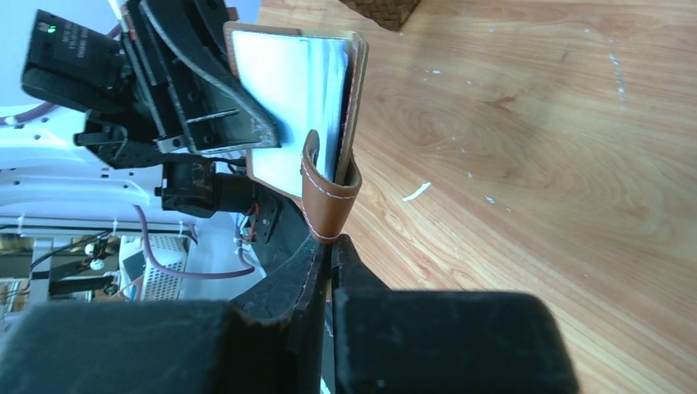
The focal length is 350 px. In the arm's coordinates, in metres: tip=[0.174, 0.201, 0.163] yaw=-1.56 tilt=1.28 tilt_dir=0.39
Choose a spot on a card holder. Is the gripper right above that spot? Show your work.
Card holder: pixel (325, 201)
Spot straight below the gripper: (510, 250)
Offset right in the picture ≈ 0.029 m (measured parallel to the ground, though from here the point appears left of the landing spot)
Offset up in the picture ≈ 0.008 m
Picture right, in the arm's axes = (cos(yaw), sin(yaw)) = (cos(-1.56), sin(-1.56)) = (0.011, -1.000)
Picture up, in the arm's axes = (-sin(yaw), cos(yaw)) = (1.000, 0.011)
Move = offset right × picture right + offset up × picture up = 0.029 × (0.011, -1.000) + 0.008 × (1.000, 0.011) = (0.008, -0.029) m
New position = tip + move = (0.174, 0.201) + (0.008, -0.029) = (0.182, 0.172) m
Distance to move = √(0.008² + (-0.029)²) = 0.030 m
Lined up (within 0.02 m)? 0.030 ≥ 0.02, so no
